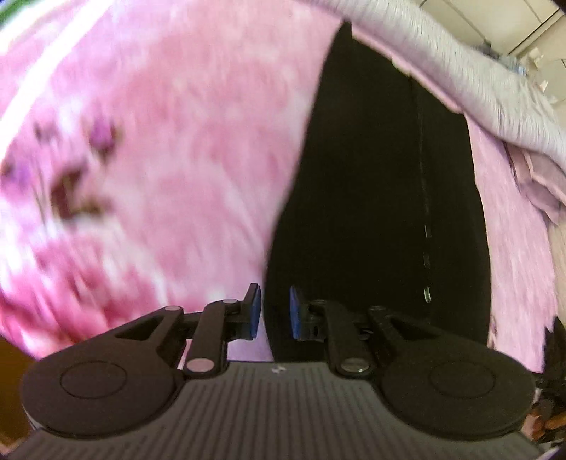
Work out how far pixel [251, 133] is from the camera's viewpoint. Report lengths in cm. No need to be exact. The depth is 29 cm.
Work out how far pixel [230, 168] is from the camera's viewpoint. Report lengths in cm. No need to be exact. The depth is 26 cm.
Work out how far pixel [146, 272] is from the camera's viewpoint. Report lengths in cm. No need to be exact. The depth is 19 cm.
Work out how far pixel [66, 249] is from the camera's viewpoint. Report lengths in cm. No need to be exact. The depth is 17 cm.
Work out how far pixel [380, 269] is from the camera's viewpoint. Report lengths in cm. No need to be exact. The depth is 27 cm.
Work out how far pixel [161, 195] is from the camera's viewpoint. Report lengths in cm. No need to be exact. The depth is 22 cm.
